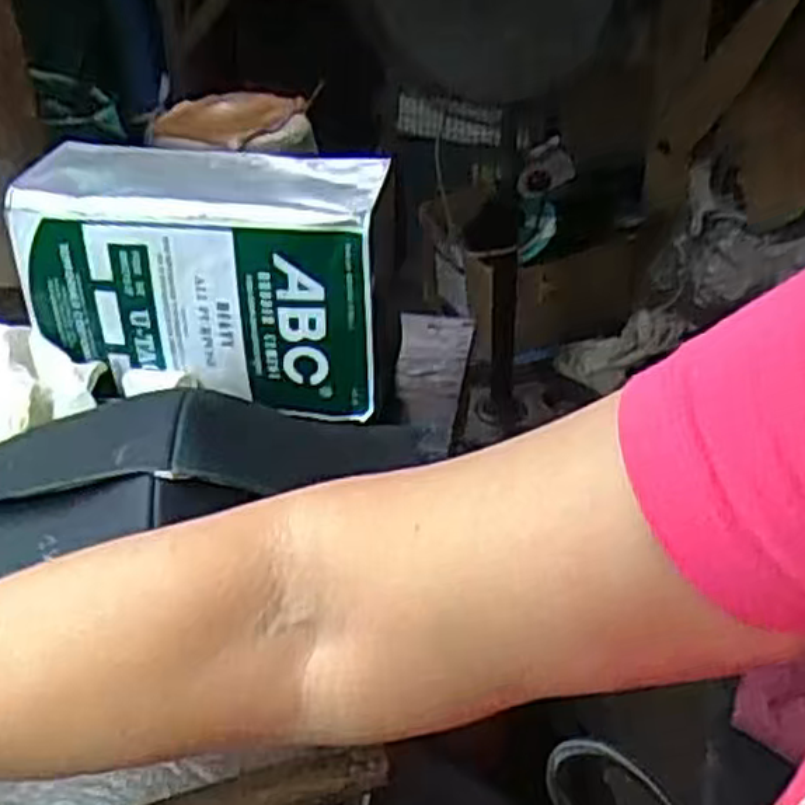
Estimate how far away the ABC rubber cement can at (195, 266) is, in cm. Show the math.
Edges: (15, 271), (375, 271)
Physical span ≈ 23.7 cm
Apparent span = 375 − 15 = 360 px
Focal length ≈ 980 px
Depth = focal length × physical span ÷ apparent span = 980 × 23.7 ÷ 360 = 64.5 cm
